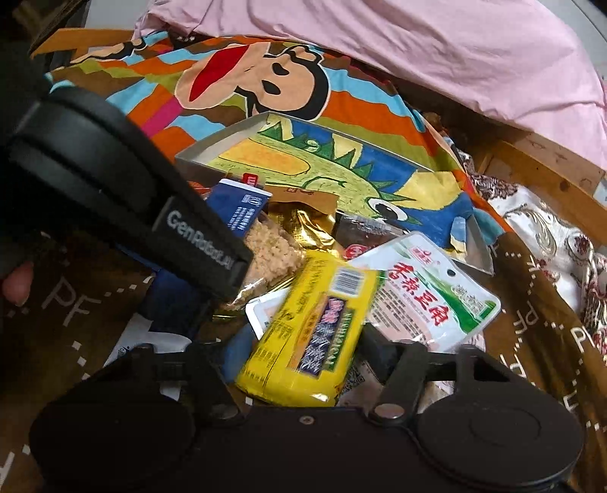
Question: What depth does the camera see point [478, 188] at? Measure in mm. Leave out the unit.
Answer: 495

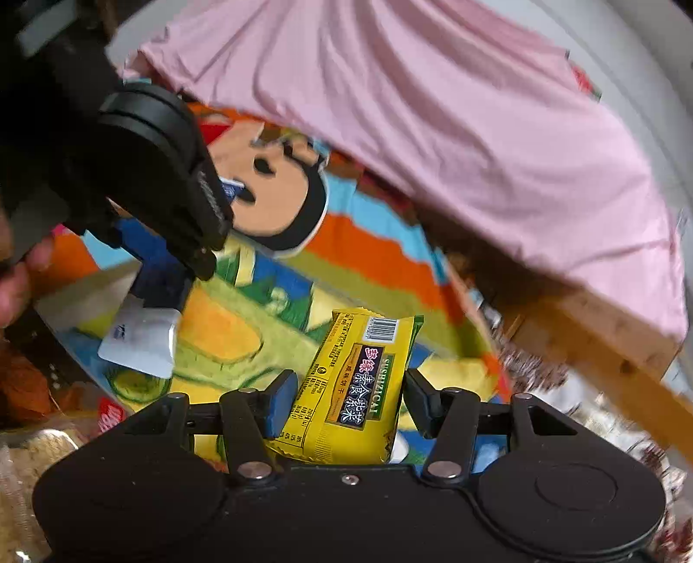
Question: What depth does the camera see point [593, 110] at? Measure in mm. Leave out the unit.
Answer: 497

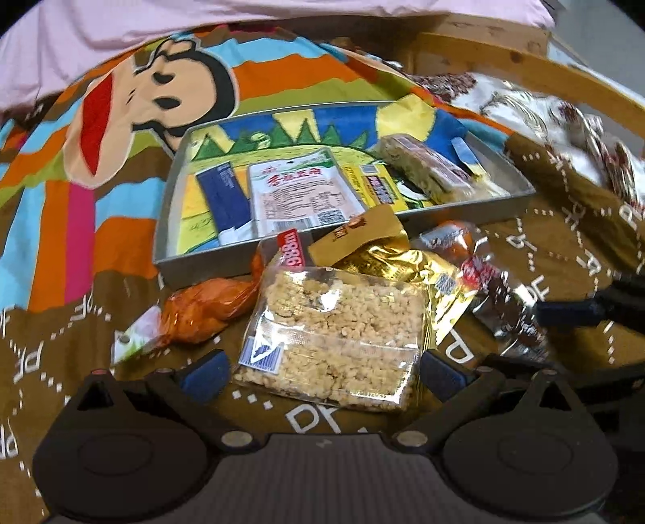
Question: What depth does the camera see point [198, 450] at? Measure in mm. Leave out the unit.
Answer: 52

